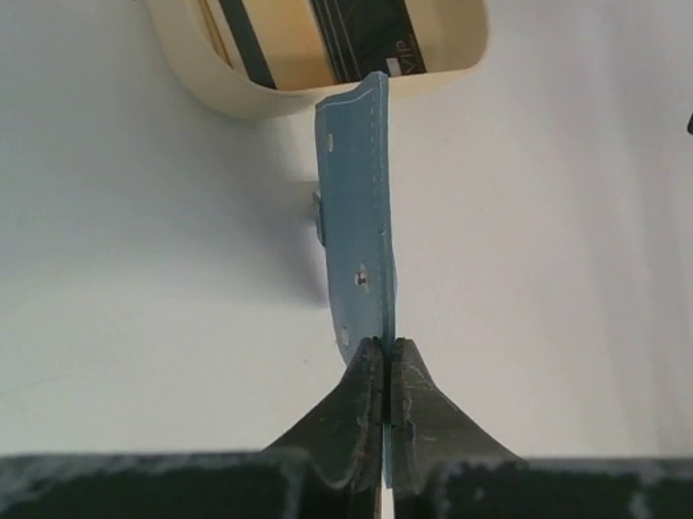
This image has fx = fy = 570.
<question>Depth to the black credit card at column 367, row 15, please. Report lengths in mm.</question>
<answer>332 mm.</answer>
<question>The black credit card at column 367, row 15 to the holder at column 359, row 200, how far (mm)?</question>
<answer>231 mm.</answer>
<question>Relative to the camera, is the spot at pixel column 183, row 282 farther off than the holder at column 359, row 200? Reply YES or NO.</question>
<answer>YES.</answer>
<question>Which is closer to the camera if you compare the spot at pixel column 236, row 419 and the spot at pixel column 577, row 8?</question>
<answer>The spot at pixel column 236, row 419.</answer>
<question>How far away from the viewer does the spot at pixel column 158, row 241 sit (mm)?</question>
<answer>257 mm.</answer>
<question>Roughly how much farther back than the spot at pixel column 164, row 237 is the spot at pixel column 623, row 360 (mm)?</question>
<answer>197 mm.</answer>
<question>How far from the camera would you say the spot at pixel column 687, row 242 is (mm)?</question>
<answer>549 mm.</answer>
